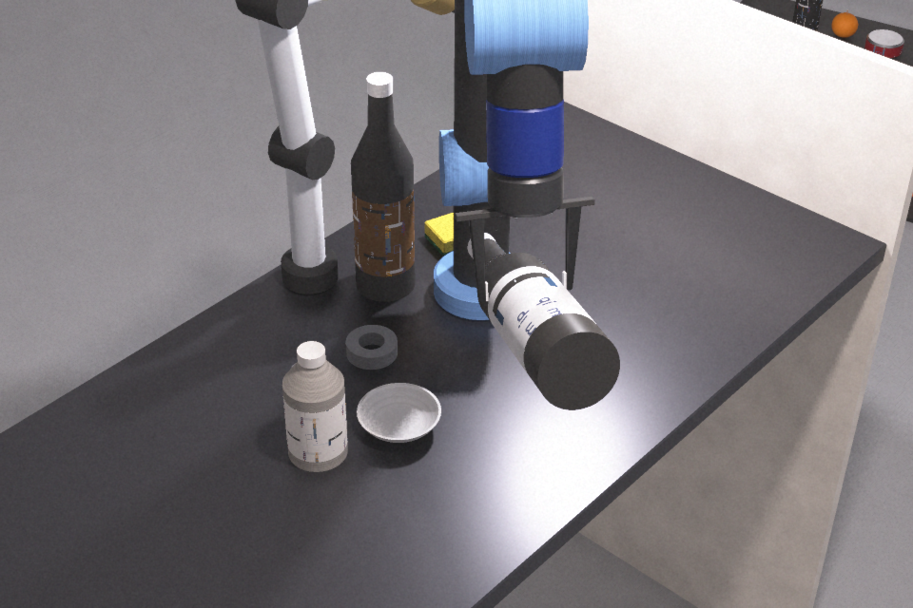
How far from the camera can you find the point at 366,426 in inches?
65.69

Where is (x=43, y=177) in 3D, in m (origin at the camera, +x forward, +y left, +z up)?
(3.698, 1.037, 0.319)

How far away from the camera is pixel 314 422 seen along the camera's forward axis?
1584 mm

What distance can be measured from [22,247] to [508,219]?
1985 millimetres

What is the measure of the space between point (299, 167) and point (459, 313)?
0.891 ft

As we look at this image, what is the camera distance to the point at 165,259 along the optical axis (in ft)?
11.254

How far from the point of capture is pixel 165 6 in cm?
442.8

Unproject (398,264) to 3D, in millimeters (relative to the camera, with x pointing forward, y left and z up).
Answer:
(1840, 72, 49)

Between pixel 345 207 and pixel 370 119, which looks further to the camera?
pixel 345 207

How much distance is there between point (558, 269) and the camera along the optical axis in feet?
6.320

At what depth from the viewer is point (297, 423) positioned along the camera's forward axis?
1.591 m

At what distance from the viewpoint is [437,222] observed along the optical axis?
77.25 inches

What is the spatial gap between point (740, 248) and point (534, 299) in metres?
0.706

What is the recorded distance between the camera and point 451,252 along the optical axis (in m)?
1.895

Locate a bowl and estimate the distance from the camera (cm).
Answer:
[398, 412], 170.2 cm

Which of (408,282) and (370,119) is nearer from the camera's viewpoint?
(370,119)

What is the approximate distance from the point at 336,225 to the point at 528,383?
185.3cm

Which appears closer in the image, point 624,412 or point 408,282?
point 624,412
